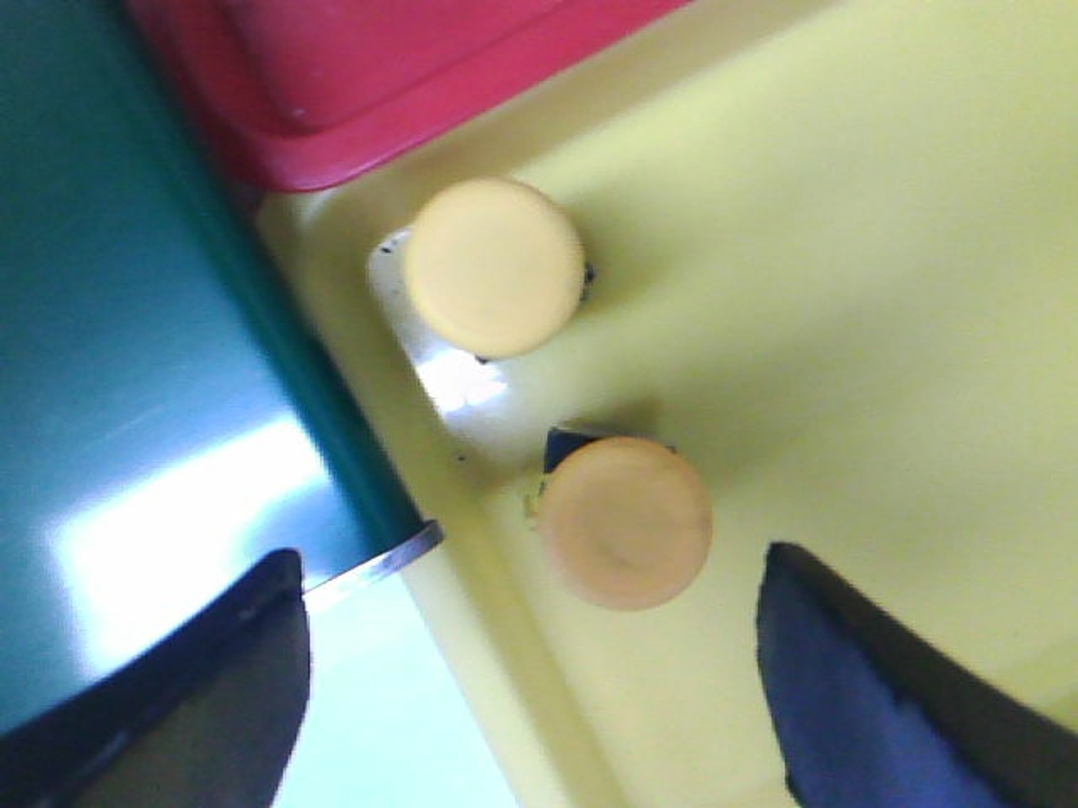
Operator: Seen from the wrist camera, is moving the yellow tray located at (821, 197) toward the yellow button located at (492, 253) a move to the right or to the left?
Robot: left
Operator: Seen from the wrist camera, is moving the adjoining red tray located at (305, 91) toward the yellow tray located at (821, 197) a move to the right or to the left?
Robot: right
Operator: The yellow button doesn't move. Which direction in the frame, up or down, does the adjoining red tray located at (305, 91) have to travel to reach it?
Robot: down
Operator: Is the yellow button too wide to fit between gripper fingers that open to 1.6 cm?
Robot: yep
